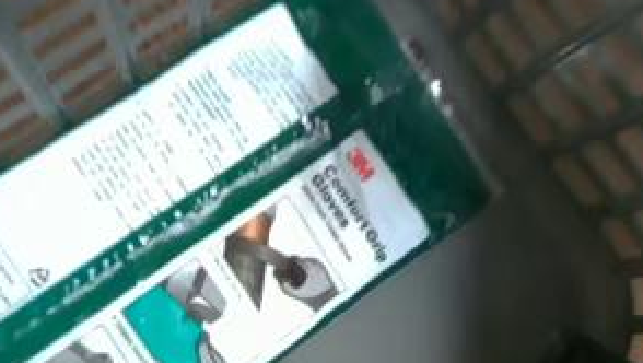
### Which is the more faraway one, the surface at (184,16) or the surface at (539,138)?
The surface at (539,138)

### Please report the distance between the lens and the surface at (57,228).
0.288 meters

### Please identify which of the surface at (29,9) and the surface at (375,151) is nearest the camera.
The surface at (29,9)

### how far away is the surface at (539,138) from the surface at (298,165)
0.116 meters

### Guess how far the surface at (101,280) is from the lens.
0.293 meters

